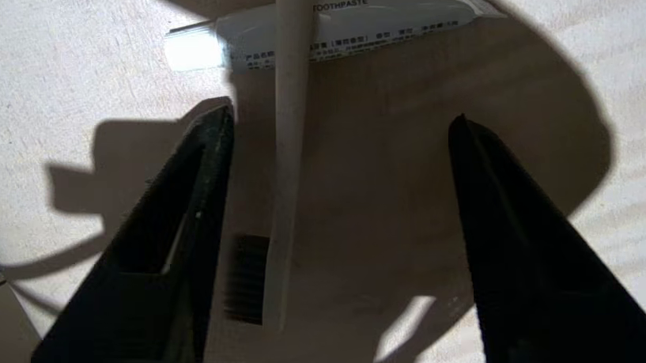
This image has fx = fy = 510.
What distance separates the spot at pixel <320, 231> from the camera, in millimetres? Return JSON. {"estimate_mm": 140}
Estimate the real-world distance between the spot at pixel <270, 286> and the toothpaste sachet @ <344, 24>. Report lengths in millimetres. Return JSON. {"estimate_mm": 72}
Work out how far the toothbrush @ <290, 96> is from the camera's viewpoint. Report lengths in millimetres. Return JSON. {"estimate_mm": 115}
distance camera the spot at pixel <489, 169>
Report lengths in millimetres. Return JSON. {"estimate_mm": 101}
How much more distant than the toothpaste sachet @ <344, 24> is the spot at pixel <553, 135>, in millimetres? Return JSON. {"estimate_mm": 22}
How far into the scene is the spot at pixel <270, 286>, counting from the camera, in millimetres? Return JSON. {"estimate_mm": 141}
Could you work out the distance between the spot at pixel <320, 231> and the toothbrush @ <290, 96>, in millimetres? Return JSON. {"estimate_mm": 42}
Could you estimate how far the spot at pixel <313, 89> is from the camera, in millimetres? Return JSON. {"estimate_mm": 122}
